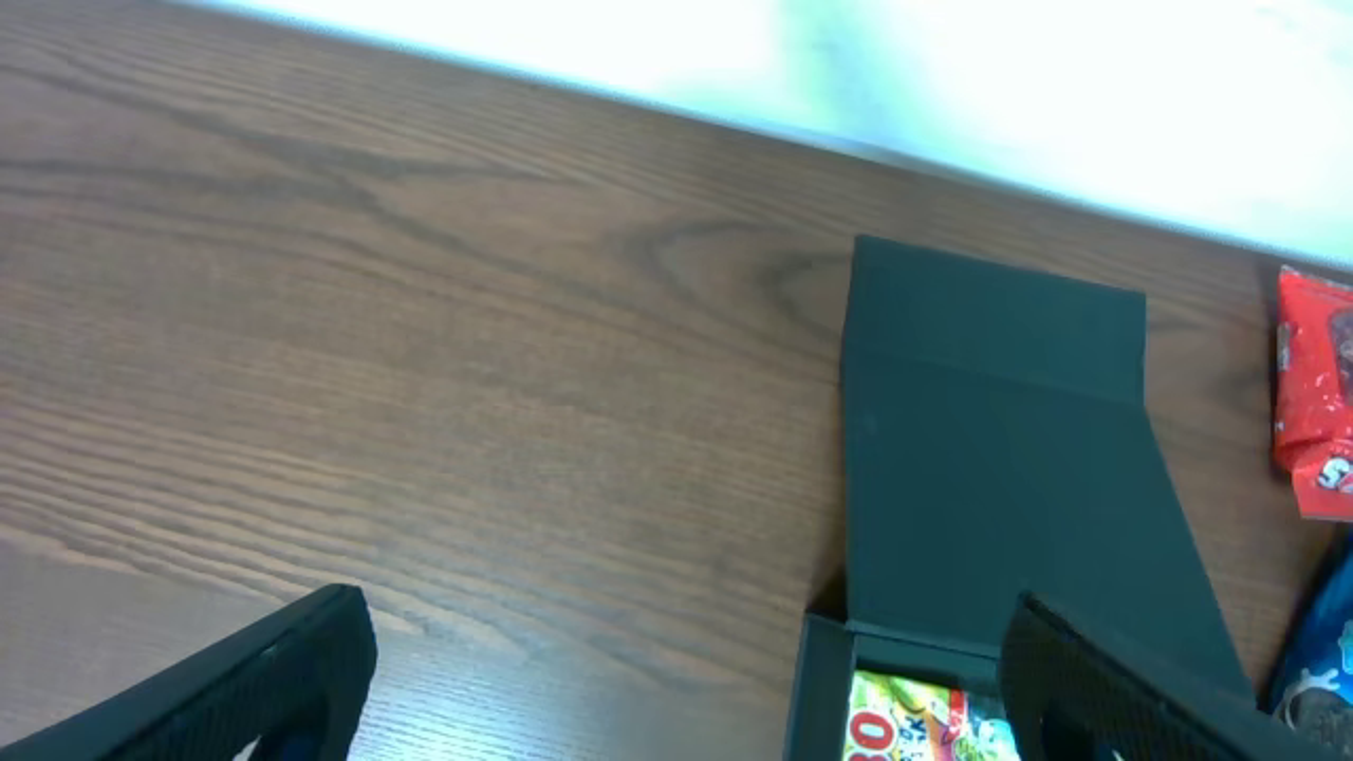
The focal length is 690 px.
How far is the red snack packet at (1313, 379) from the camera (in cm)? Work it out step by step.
True size: about 15.5 cm
Endpoints: (1313, 277), (1313, 516)
Size in the image = 516 - 277 = 239 px
Depth = focal length * true size / size in the image = 690 * 15.5 / 239 = 44.7 cm
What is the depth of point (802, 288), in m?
0.444
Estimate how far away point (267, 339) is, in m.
0.411
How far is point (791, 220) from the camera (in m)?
0.454
